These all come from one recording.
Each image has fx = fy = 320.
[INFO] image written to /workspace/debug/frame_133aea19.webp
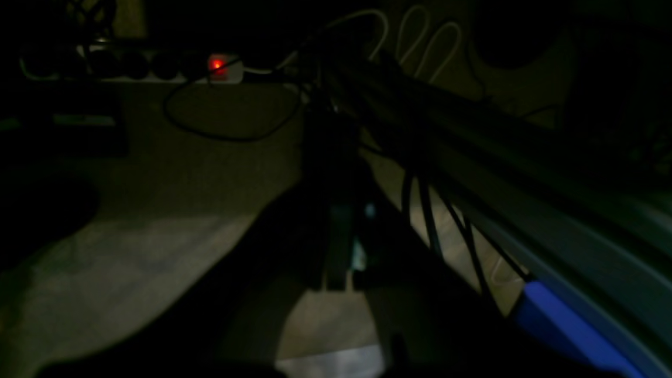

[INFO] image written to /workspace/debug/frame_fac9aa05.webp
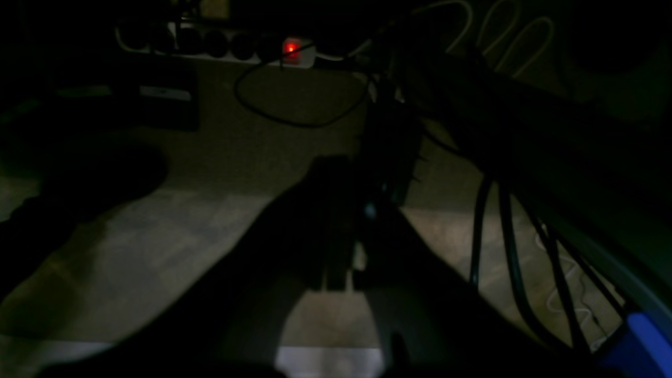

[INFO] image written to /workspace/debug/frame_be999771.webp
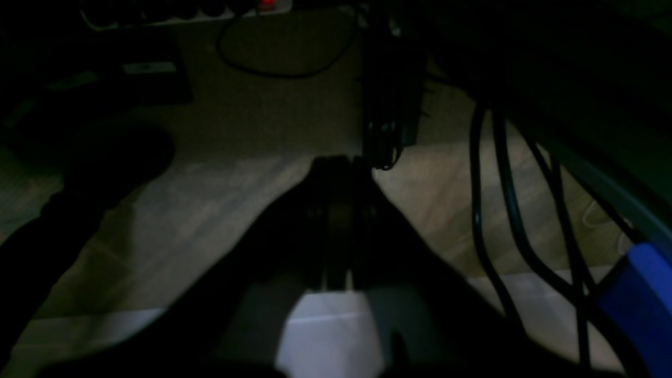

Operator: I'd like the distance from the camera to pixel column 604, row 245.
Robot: around 107.0cm
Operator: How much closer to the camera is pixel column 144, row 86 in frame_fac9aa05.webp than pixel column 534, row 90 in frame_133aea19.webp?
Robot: 22.1cm
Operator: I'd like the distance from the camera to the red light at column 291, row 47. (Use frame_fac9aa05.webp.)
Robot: around 51.5cm
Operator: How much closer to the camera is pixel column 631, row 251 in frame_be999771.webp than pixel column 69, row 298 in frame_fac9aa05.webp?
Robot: 77.2cm
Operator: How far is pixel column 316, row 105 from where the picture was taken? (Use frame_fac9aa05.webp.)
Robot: around 67.4cm
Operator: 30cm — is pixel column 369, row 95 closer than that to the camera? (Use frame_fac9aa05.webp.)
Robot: no
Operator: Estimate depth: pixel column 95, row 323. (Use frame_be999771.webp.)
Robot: around 107.8cm
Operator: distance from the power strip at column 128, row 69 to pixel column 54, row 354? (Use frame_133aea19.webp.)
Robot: around 84.5cm
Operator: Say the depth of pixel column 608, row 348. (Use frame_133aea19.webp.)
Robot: around 14.8cm
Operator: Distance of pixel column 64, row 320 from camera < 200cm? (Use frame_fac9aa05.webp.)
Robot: yes
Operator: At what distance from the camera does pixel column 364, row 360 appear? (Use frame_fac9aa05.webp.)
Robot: around 107.5cm
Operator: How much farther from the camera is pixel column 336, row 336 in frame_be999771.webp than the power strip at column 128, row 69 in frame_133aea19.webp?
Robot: 60.4cm
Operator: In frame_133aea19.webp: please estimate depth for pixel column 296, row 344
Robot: around 103.7cm
